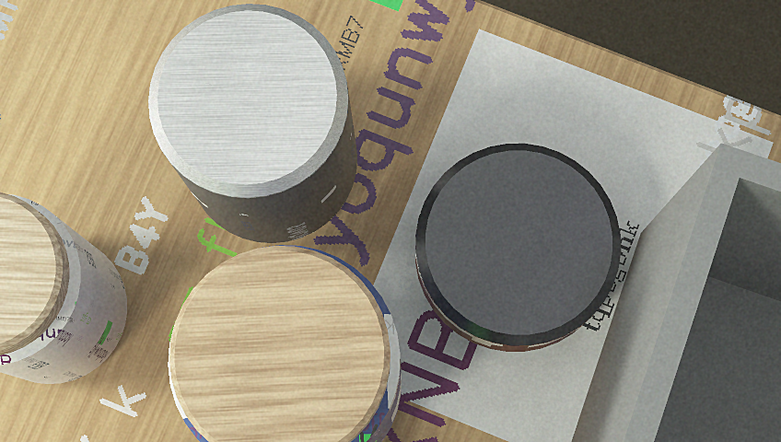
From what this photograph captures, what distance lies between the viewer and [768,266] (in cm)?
58.8

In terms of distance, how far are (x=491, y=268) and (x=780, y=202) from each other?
15.1cm

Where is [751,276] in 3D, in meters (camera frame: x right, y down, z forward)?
(0.148, 0.023, 0.616)

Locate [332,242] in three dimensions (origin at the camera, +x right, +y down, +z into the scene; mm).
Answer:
(-25, 9, 652)

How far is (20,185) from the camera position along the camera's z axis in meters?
0.659

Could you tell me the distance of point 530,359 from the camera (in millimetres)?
642

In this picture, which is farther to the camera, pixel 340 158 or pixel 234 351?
pixel 340 158

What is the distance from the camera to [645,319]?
524 millimetres

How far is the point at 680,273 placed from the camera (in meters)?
0.477

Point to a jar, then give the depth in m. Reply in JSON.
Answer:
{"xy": [285, 352], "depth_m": 0.503}

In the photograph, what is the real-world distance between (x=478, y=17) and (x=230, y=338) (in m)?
0.231

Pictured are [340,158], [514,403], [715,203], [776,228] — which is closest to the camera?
[715,203]

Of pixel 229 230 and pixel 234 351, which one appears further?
pixel 229 230

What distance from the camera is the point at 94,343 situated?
1.976 ft

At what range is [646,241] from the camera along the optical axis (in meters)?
0.615

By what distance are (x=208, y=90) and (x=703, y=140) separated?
0.758 ft

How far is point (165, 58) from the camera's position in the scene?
0.555 m

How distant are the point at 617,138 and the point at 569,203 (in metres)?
0.056
